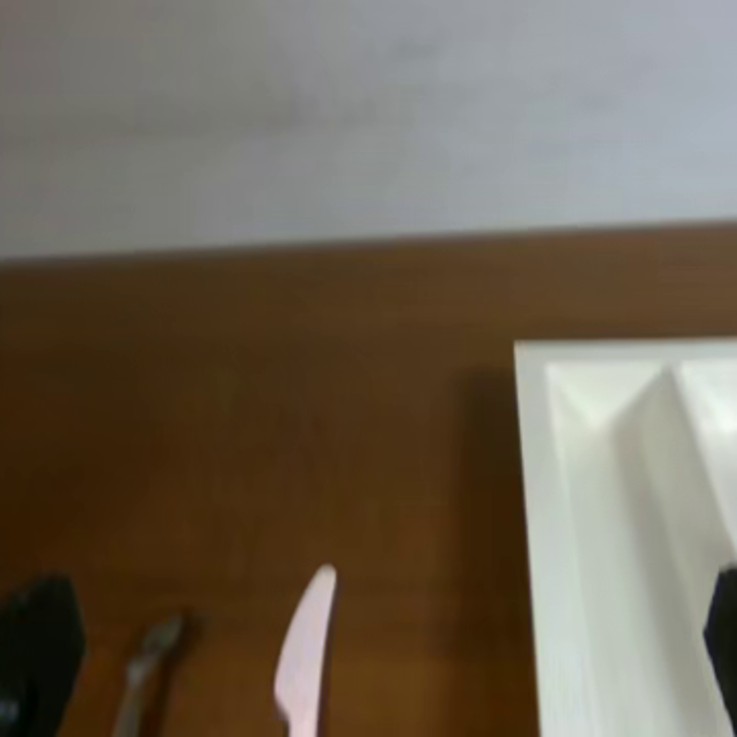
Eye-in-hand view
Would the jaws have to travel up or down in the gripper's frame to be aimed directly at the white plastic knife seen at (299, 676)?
down
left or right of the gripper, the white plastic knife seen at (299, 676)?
left
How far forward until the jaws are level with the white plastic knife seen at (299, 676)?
approx. 14.7 centimeters
